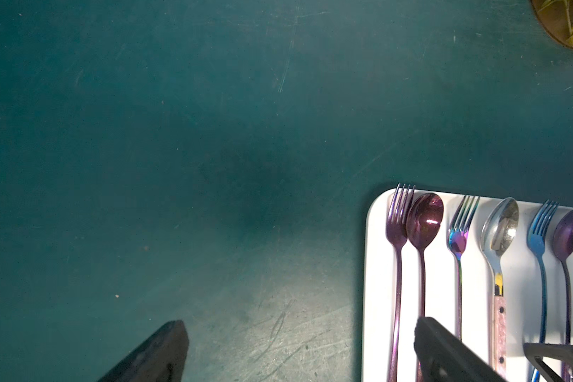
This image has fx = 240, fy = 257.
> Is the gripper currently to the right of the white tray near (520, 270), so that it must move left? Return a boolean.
false
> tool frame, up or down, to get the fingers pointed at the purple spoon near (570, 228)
Shift down.
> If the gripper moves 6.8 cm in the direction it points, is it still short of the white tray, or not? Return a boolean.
true
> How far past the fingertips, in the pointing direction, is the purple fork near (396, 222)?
Roughly 13.7 cm ahead of the tips.
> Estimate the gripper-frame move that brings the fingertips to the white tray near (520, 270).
Using the gripper's own axes, the move from the fingertips to the white tray near (520, 270) is 24.8 cm right, 11.4 cm down and 13.4 cm forward.
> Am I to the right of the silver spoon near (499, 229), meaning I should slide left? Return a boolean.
false
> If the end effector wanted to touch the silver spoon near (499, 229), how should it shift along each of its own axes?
Move the gripper 21.2 cm right, 6.6 cm down and 14.3 cm forward.
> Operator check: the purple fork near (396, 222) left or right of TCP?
Right, no doubt.
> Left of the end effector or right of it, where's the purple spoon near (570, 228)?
Right.
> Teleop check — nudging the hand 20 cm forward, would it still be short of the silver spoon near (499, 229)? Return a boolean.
false
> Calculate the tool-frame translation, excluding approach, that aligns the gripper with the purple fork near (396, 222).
The in-plane displacement from the gripper axis to the purple fork near (396, 222) amounts to 9.7 cm right and 5.4 cm down.
